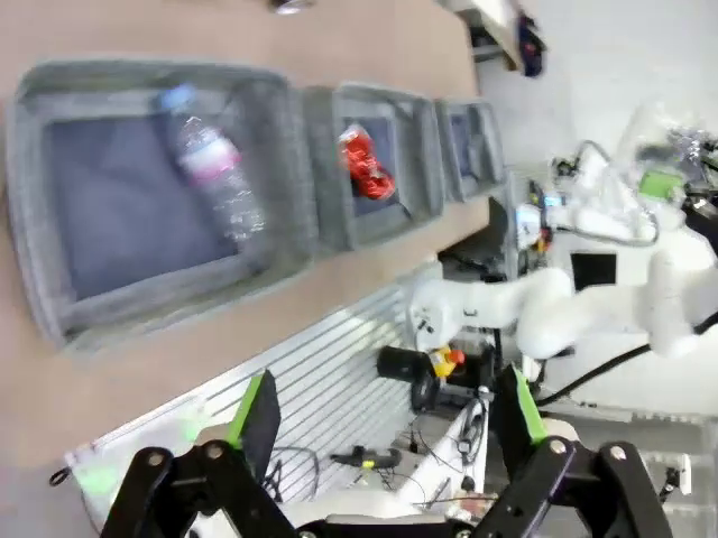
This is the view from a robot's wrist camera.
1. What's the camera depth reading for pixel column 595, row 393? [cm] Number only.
366.0
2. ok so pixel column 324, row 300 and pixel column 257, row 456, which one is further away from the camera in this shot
pixel column 324, row 300
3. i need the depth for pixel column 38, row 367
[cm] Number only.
26.8
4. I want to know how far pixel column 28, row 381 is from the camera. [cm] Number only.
25.8
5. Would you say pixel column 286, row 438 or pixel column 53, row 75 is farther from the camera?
pixel column 286, row 438
